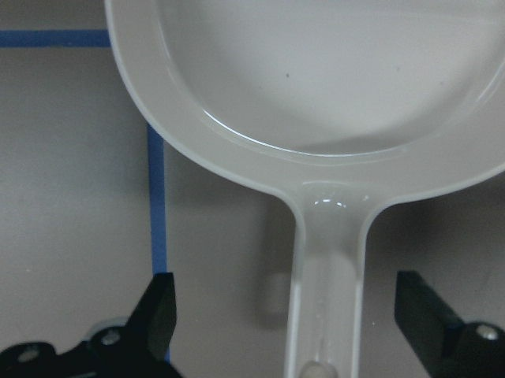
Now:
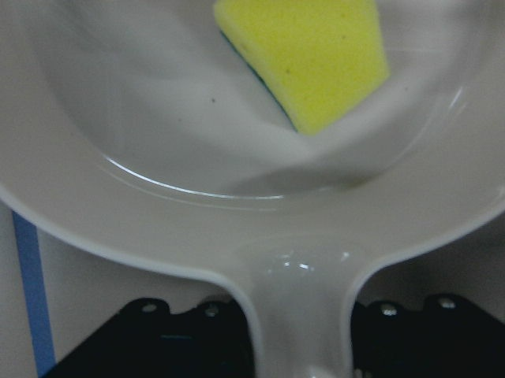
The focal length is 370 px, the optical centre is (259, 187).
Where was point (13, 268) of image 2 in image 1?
[142, 174]
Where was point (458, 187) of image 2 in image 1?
[494, 131]
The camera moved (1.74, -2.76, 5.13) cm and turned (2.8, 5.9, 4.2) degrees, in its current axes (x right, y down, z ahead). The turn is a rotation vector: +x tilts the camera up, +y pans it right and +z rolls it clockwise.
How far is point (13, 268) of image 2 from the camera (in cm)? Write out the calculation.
Match in image 1: (142, 174)
Lens distortion: small
With the camera's turn undone = (142, 174) rotated by (-2.8, -5.9, -4.2) degrees = (99, 202)
Parallax in x = 99 - 13 = 86 px
Pixels from centre = 99 - 259 = -160 px
Depth = (focal length * move right - pixels from centre * move ahead) / parallax = (370 * 1.74 - (-160) * 5.13) / 86 = (643.8 - (-820.8)) / 86 = 1464.6 / 86 = 17.0 cm
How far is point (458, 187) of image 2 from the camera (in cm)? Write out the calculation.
Match in image 1: (494, 131)
Lens distortion: small
With the camera's turn undone = (494, 131) rotated by (-2.8, -5.9, -4.2) degrees = (439, 137)
Parallax in y = 137 - 187 = -50 px
Pixels from centre = 137 - 187 = -50 px
Depth = (focal length * move down - pixels from centre * move ahead) / parallax = (370 * (-2.76) - (-50) * 5.13) / (-50) = (-1021.2 - (-256.5)) / (-50) = -764.7 / (-50) = 15.3 cm
